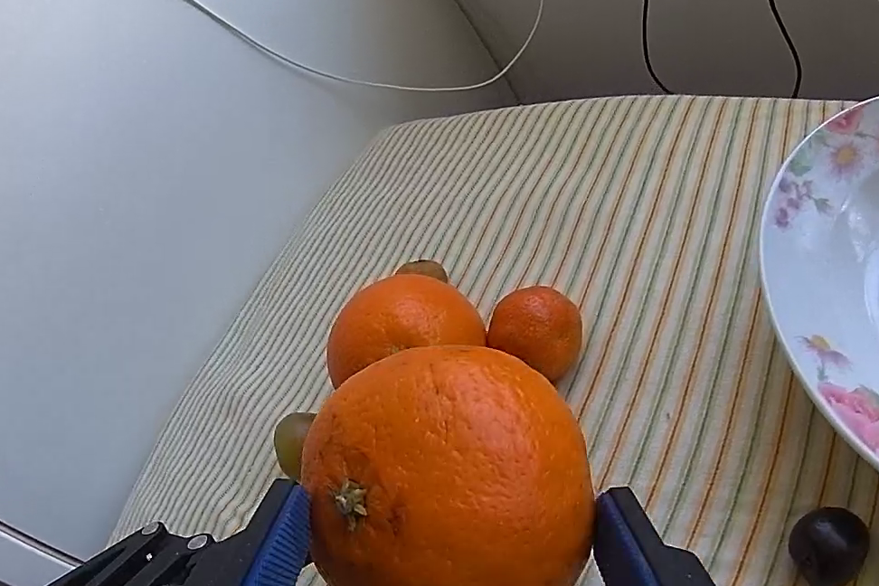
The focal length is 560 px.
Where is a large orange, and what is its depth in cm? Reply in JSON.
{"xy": [444, 468], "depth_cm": 10.0}
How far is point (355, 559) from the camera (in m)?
0.10
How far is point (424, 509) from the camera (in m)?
0.10
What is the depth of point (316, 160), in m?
0.43
